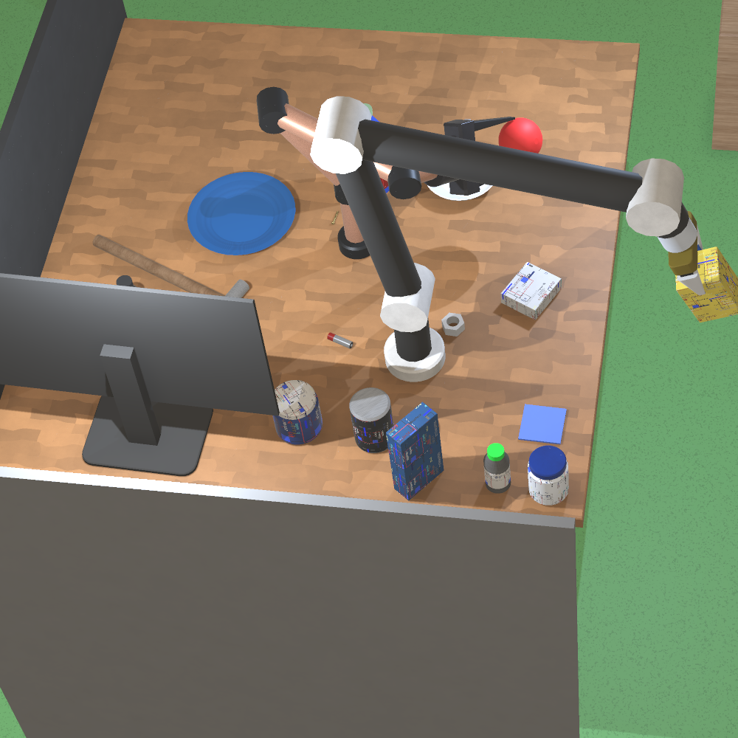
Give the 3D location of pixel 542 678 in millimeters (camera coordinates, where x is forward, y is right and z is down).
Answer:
(3611, 310, 553)

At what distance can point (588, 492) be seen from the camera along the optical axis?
4.555m

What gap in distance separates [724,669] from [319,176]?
134.3 cm

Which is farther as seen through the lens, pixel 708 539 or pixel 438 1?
pixel 438 1

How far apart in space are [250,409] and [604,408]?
131.4 centimetres

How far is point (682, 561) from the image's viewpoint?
4.428 meters

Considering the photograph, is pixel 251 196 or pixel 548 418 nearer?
pixel 548 418

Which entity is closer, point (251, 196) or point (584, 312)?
point (584, 312)

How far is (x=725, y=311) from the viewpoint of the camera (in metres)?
3.496

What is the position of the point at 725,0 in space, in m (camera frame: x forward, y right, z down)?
(4.861, 0.856, -0.886)

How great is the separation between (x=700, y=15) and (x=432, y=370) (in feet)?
6.749

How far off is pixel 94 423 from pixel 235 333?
47.1cm

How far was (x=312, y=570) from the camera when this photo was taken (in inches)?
134.93

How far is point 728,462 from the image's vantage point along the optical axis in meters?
4.568

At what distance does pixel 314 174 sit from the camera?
13.446ft

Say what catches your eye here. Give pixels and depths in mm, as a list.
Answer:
- monitor [136, 363]: 3550 mm
- jar [547, 475]: 3507 mm

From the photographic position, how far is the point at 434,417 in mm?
3502

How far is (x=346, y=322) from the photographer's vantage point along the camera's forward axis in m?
3.868
